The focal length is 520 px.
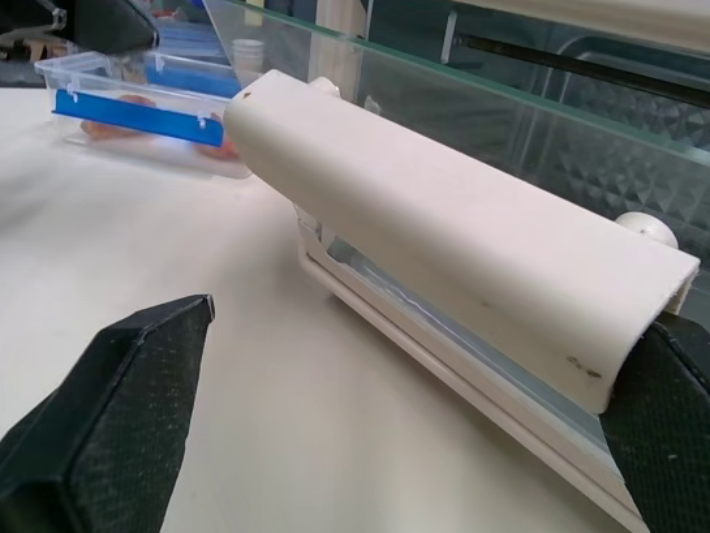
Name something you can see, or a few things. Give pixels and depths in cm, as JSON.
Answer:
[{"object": "bar handle", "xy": [455, 235], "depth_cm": 9.7}]

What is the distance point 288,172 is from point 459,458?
0.152 m

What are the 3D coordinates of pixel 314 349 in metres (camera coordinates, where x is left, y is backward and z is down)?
(0.022, -0.280, 0.045)

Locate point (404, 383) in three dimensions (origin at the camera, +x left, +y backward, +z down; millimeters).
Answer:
(-26, -263, 60)

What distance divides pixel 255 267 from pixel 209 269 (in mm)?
30

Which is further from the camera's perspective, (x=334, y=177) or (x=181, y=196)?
(x=181, y=196)

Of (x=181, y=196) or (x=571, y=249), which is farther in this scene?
(x=181, y=196)

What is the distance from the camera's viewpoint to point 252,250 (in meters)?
0.361

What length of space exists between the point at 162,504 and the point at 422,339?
0.170 meters

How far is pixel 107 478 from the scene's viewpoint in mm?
62

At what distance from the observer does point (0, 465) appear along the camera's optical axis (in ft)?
0.186

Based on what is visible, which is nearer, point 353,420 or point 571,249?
point 571,249

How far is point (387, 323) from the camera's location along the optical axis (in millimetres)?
250

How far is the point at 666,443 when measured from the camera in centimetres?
7.0

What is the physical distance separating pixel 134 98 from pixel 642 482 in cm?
45.1

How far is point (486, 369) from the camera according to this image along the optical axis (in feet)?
0.722

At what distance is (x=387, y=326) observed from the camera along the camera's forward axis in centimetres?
24.9

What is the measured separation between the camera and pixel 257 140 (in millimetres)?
150
